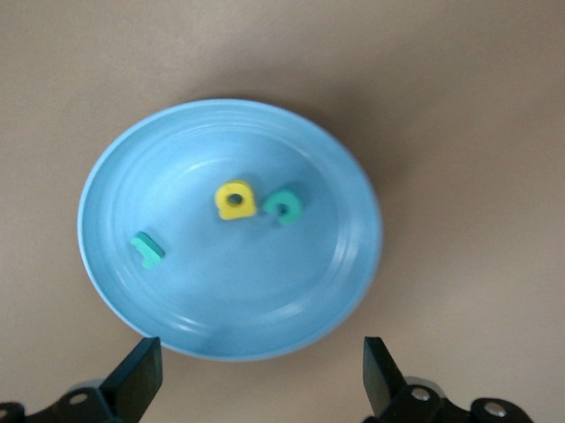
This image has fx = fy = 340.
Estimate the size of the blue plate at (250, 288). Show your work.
Physical size ~ 19.5 cm
Opposite edges: (78, 230), (380, 230)
Size in the image = 380 - 78 = 302 px
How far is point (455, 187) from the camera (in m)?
0.25
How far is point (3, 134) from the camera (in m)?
0.21
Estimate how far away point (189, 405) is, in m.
0.32
